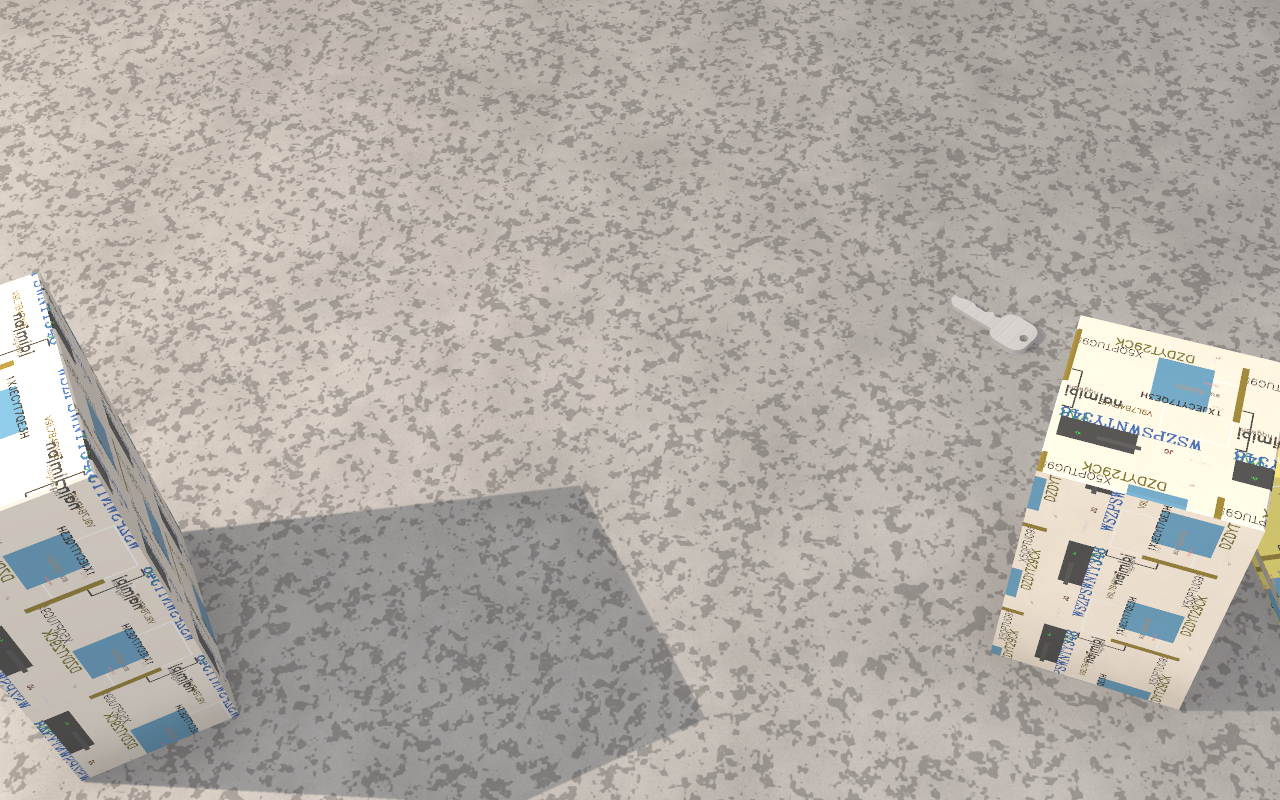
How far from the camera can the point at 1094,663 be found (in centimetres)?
55.6

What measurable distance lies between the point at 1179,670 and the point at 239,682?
35.8cm

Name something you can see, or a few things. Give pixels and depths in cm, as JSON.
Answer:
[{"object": "box", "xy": [1142, 510], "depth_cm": 47.8}]

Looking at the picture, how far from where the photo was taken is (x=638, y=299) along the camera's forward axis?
705 mm

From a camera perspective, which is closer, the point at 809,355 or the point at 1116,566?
the point at 1116,566

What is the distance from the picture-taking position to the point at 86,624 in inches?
19.82

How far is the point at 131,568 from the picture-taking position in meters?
0.493

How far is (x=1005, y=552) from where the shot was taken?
60.7 cm

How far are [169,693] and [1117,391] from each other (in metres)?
0.356

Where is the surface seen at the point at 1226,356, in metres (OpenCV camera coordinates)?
(0.199, -0.015, 0.507)

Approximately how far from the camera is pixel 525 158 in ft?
2.531

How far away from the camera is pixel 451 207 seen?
752 millimetres

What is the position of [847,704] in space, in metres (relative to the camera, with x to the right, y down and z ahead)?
(0.079, 0.116, 0.569)

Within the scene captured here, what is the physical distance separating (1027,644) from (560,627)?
18.2cm

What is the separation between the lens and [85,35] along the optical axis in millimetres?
860

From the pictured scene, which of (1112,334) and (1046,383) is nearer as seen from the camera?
(1112,334)

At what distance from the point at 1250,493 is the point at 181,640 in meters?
0.366

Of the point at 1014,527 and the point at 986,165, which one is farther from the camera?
the point at 986,165
